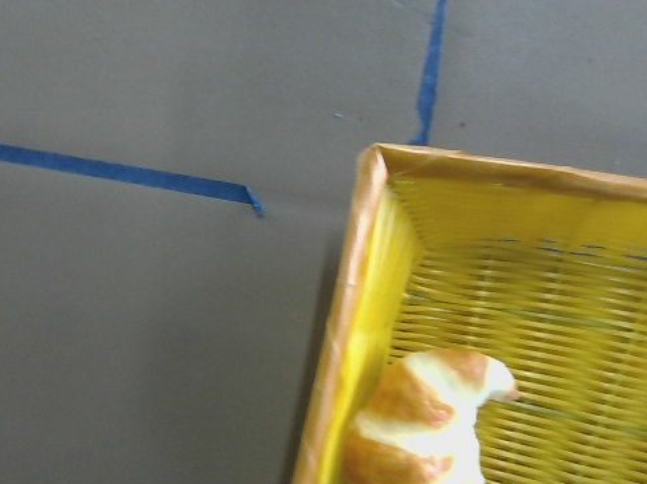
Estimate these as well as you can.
[request] What is the depth value of point 367,370?
[reply] 30.7 cm.
[request] Say whether point 553,373 is located less than 20 cm from the camera that shot this. Answer yes or no.
[reply] No.
[request] what is distance of point 642,61 to the camera
[reply] 33.3 cm.
